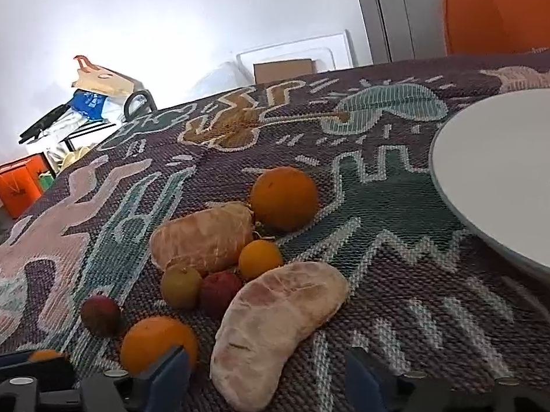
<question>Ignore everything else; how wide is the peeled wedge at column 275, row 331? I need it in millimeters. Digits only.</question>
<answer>39</answer>
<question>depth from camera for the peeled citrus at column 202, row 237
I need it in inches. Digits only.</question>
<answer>10.3</answer>
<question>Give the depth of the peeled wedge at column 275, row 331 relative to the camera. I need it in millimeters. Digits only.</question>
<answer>199</answer>
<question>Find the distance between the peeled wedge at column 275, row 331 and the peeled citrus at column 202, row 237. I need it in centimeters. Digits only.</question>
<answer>8.7</answer>
